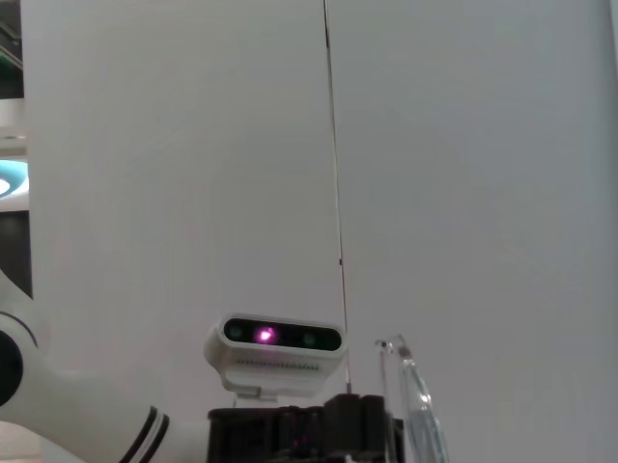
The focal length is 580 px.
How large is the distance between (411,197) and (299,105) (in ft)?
0.620

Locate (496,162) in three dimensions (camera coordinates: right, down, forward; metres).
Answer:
(0.236, -0.092, 0.766)

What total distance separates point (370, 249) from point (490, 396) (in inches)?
9.74

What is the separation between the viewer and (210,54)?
75.2 cm

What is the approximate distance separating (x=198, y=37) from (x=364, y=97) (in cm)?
22.6

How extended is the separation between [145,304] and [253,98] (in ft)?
0.994

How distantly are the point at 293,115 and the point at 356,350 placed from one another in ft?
1.049

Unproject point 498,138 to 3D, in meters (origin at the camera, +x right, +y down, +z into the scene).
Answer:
(0.238, -0.123, 0.765)

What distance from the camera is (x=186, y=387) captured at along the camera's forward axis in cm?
76.0

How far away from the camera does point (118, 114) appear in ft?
2.501

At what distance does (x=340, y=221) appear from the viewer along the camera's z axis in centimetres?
76.9

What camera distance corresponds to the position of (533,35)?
0.755 metres

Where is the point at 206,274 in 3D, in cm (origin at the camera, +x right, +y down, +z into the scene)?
(-14.4, 5.5, 76.8)

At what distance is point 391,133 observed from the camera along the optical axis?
76.5 centimetres

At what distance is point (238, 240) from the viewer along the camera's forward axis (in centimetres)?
76.7

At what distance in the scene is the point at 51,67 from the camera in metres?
0.767

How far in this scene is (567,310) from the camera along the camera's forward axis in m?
0.766

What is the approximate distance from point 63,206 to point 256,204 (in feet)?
0.827
